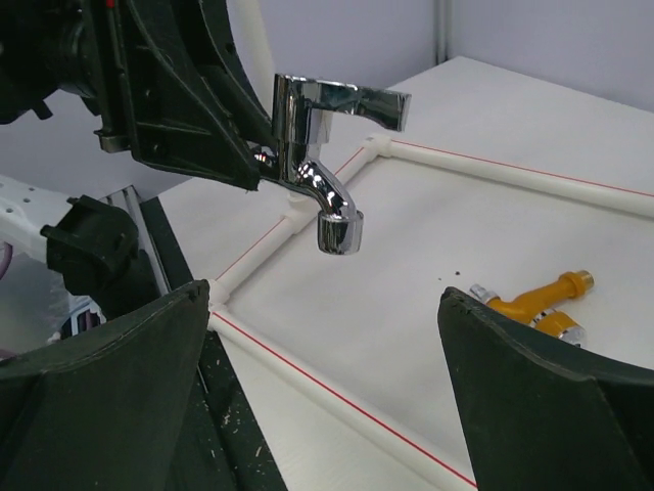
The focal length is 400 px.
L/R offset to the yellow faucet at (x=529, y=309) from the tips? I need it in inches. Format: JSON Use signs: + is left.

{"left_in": -7.6}

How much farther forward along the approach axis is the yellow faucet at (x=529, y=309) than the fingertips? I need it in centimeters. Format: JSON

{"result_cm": 11.4}

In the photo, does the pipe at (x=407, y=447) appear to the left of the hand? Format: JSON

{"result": false}

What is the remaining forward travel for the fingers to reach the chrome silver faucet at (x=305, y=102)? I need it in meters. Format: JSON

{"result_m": 0.078}

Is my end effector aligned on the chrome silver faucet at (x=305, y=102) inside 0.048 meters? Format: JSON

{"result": true}

